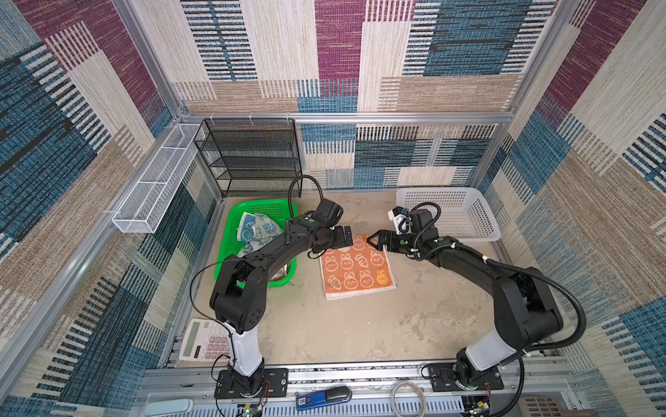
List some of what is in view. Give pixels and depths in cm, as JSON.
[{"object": "white desk calculator", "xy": [204, 340], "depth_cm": 80.6}, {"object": "white wire mesh tray", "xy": [144, 210], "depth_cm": 71.6}, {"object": "black wire mesh shelf", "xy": [244, 157], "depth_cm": 111.4}]
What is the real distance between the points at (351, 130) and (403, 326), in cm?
73.3
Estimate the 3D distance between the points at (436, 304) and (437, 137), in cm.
64.3
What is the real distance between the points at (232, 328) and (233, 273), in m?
0.108
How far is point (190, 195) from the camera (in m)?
1.033
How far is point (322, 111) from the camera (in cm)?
96.3
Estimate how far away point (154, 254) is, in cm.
82.5
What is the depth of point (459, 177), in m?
1.227
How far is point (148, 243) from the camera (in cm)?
79.7
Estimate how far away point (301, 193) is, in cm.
111.7
